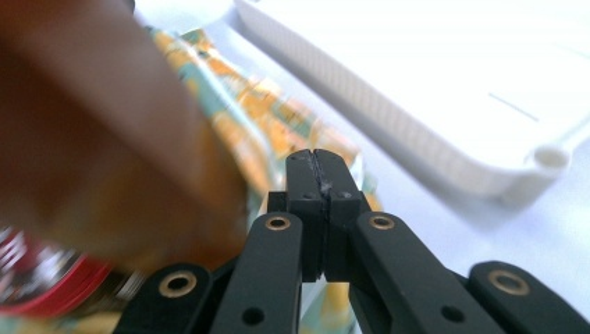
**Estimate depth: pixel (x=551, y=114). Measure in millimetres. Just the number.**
183

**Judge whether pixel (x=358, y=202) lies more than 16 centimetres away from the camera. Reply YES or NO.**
NO

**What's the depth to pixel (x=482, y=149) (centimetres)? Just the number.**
18.2

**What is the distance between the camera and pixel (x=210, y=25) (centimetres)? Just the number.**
33.7

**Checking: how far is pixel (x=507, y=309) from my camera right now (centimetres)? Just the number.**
5.0

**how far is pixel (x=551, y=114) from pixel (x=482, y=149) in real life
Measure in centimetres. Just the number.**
4.8

